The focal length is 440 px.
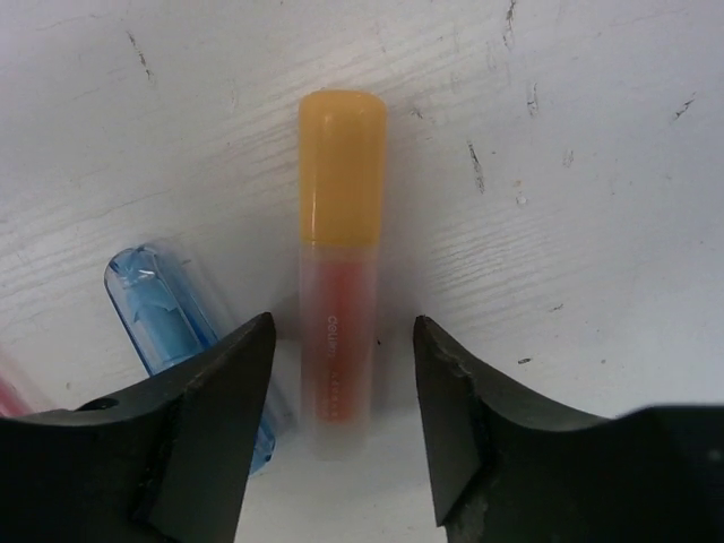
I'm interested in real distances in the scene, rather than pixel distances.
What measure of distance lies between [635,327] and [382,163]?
0.105 m

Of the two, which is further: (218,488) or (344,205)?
(344,205)

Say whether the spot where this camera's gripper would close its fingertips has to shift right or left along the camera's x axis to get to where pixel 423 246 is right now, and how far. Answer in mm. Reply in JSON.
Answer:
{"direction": "right", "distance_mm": 26}

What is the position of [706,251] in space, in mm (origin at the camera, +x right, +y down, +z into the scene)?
(113, -9, 144)

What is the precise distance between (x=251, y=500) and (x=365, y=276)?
0.105 metres

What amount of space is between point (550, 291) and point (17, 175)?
0.174 m

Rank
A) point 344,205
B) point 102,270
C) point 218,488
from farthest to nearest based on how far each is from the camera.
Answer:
point 102,270 > point 344,205 > point 218,488

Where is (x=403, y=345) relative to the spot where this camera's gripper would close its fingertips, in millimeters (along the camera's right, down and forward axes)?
(20, 7, 3)

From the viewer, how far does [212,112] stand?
13.1 cm

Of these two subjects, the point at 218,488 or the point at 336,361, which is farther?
the point at 336,361

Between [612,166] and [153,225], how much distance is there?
145mm

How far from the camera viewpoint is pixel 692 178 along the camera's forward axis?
0.138 meters

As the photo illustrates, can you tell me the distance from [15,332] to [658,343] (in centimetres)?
22.3

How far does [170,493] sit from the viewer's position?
0.071 m

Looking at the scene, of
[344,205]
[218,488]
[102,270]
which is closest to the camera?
[218,488]

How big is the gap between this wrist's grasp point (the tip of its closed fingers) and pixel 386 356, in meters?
0.019

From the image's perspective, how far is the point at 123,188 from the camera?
0.137m

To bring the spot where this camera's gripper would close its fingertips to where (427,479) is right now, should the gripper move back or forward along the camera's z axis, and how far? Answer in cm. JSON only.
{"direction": "forward", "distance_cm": 1.9}

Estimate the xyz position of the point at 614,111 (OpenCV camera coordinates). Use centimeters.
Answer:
(7.6, -5.0, 13.2)

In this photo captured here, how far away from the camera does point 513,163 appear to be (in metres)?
0.136

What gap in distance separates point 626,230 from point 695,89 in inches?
1.75

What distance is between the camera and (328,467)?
166 mm

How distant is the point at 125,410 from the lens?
0.232ft

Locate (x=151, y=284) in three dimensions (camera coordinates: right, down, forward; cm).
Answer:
(-6.5, 0.2, 13.5)

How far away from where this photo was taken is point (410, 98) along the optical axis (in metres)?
0.130

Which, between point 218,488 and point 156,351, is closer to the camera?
point 218,488

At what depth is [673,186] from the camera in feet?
0.454
